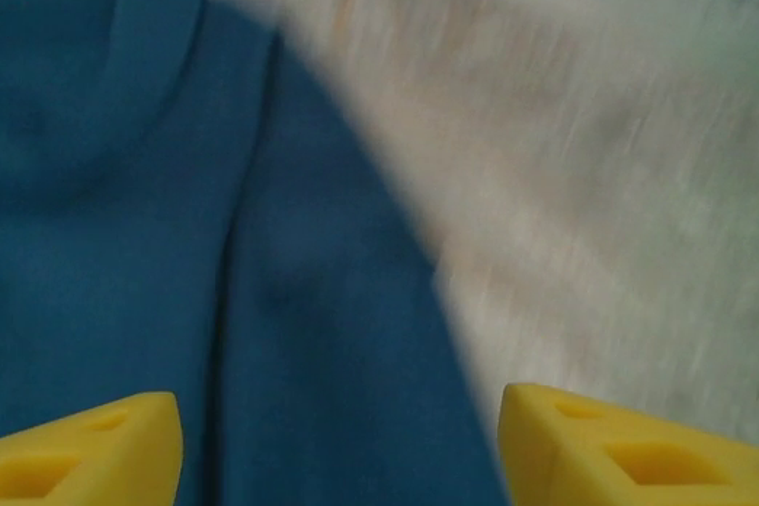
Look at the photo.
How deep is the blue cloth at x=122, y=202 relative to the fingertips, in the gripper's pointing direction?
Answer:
9.5 centimetres
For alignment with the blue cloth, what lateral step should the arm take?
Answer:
6.8 centimetres left
